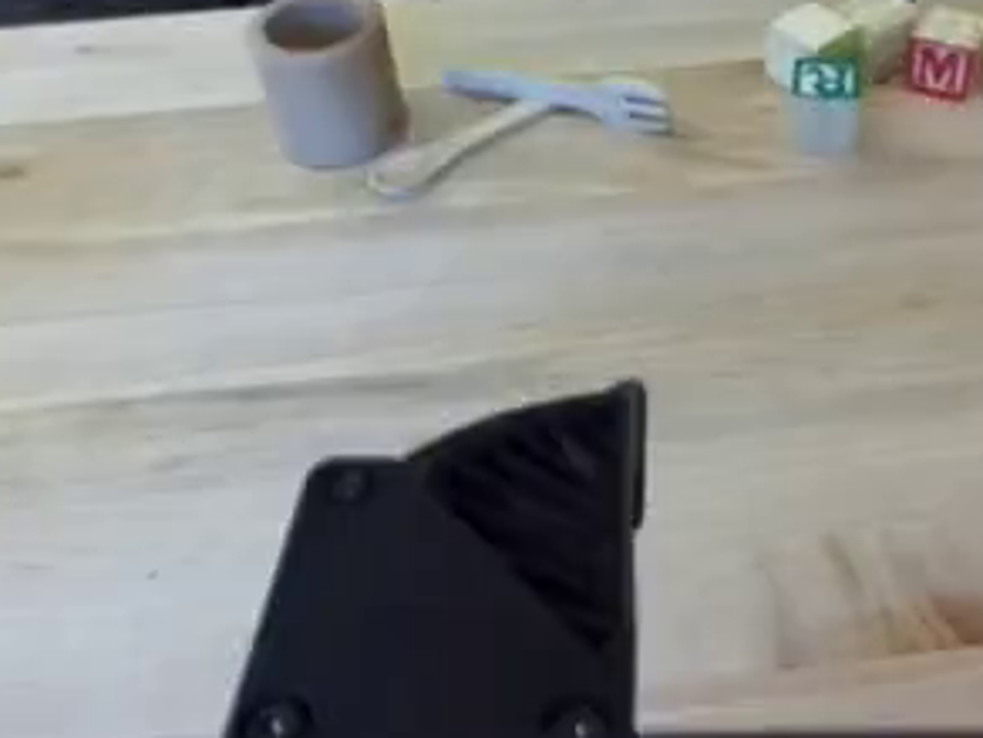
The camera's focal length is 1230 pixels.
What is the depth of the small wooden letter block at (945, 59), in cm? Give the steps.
Physical span ≈ 3.8 cm
Opposite edges: (939, 99), (954, 12)
Span in pixels = √((954 - 939)² + (99 - 12)²) = 88 px
Depth = focal length × physical span / span in pixels = 1230 × 3.8 / 88 = 53.1 cm
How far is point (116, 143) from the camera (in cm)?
56.8
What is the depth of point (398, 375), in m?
0.457
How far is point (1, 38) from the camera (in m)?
0.636
